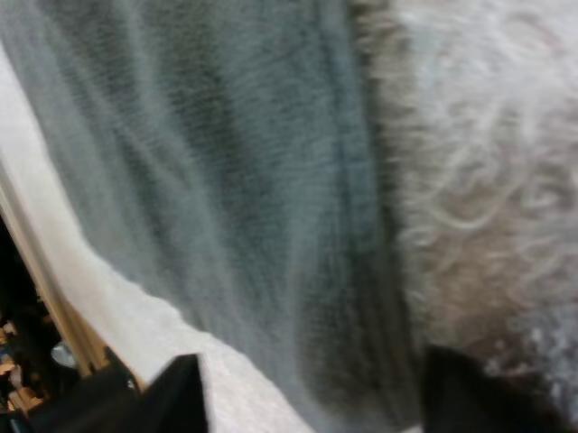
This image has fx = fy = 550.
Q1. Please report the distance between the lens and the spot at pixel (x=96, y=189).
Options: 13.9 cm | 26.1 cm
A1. 26.1 cm

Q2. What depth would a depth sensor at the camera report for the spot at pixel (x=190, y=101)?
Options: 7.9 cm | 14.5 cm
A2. 14.5 cm

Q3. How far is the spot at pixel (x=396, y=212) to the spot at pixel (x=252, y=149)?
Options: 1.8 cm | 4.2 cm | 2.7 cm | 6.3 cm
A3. 4.2 cm

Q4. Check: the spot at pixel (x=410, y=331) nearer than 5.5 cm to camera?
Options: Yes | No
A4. No

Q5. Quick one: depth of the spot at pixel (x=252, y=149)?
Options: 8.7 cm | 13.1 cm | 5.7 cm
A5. 13.1 cm

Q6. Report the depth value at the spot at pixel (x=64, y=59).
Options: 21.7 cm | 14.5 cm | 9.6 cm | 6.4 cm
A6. 21.7 cm

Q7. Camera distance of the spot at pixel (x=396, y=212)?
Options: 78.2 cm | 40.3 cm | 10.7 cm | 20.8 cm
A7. 10.7 cm

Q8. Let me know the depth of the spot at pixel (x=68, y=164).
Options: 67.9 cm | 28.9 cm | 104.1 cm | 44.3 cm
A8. 28.9 cm

